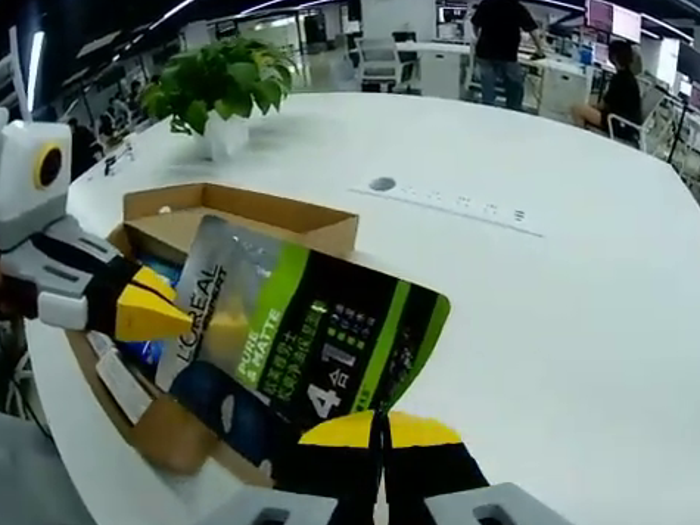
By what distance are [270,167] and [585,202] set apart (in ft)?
1.917

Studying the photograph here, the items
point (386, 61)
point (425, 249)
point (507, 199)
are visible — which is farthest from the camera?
point (386, 61)

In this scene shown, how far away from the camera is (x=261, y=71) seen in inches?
22.88

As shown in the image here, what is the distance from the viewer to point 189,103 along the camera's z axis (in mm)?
541

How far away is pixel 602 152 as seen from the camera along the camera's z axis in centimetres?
53.8

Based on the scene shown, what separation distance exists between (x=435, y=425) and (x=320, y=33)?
6413mm

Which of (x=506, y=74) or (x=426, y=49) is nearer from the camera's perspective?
(x=506, y=74)

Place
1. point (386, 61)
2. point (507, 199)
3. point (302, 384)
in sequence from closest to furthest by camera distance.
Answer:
point (302, 384), point (507, 199), point (386, 61)

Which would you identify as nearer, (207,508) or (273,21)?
(207,508)

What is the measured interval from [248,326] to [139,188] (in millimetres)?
789

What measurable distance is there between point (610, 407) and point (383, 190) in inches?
16.20

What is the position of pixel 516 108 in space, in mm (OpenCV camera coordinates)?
(1407, -1371, 2181)

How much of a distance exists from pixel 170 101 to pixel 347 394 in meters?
0.708

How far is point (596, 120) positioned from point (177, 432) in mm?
2711

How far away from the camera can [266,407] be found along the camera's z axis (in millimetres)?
139

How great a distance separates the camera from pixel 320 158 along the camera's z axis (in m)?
0.583

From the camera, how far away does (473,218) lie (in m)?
0.389

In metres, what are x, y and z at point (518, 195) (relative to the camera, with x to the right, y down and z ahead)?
(0.256, -0.107, 0.421)

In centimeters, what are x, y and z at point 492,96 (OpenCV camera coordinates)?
(119.8, -146.6, 221.4)

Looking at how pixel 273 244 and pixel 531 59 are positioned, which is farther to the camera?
pixel 531 59

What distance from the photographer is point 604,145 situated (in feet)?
1.870

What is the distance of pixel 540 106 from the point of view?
7.141 feet

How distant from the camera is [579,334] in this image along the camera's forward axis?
0.239 metres
